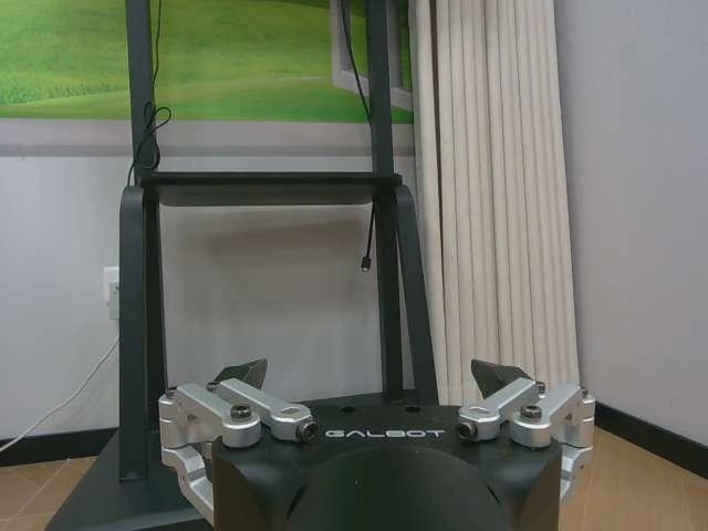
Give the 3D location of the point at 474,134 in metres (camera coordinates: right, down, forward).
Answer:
(0.294, -0.317, 1.016)

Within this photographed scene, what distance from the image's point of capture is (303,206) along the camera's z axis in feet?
3.56

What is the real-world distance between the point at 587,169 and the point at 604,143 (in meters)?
0.07

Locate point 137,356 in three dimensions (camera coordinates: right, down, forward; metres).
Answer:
(-0.357, 0.148, 0.727)

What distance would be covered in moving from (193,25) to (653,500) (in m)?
1.36

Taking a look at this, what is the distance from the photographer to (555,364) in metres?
1.06

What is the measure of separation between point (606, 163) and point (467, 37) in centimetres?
43.6

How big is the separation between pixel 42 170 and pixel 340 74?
0.73m

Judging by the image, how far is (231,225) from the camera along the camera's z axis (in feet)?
3.45

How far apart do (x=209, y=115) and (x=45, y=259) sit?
499 millimetres

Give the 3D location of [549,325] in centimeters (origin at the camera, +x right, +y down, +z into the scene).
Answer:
(48.9, 13.9, 105.4)

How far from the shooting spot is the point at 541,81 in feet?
3.44

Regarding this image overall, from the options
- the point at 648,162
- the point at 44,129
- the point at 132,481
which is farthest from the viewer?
the point at 44,129

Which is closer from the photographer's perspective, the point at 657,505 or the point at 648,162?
the point at 657,505

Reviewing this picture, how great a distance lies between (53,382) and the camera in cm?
98.0

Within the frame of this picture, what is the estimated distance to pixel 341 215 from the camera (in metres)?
1.11

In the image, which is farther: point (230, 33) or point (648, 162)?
point (230, 33)

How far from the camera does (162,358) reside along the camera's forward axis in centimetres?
89.6

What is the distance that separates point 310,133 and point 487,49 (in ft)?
1.54

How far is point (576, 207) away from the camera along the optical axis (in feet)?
3.51

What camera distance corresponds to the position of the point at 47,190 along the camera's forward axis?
97.0 cm

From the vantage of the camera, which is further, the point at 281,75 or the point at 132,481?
the point at 281,75

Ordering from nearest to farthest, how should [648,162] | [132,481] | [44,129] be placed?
[132,481] < [648,162] < [44,129]
